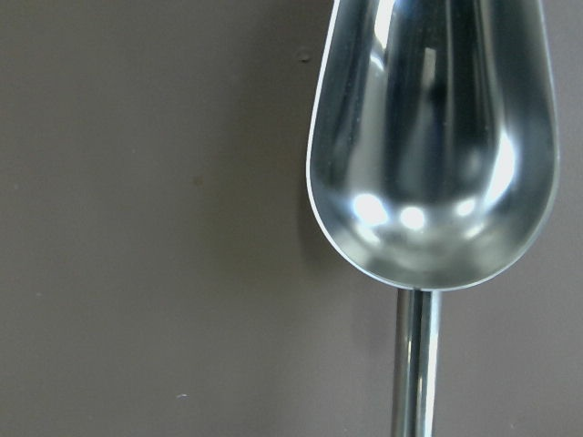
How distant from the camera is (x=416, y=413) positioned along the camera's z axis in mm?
235

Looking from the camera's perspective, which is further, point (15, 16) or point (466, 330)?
point (466, 330)

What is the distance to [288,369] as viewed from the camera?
0.24 meters

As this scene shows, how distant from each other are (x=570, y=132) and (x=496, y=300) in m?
0.09

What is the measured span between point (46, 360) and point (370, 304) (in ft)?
0.61

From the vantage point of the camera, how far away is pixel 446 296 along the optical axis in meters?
0.22

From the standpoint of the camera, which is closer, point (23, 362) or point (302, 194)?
point (302, 194)

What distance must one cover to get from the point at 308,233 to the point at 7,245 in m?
0.16

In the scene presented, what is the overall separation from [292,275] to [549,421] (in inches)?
6.72

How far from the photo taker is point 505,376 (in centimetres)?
23.2

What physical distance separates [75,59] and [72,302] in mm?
127

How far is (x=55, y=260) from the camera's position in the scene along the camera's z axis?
22.4 cm

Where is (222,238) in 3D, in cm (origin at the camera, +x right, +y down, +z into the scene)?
(-3.6, 1.1, 21.8)

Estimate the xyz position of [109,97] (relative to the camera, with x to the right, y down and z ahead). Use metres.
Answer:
(-0.087, -0.057, 0.201)

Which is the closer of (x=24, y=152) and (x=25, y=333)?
(x=24, y=152)

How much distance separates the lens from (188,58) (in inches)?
7.68

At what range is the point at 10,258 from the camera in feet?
0.74

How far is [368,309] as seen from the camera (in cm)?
22.5

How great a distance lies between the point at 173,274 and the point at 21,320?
93mm

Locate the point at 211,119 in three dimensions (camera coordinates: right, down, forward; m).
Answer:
(-0.039, -0.047, 0.202)

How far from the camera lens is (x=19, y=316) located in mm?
234
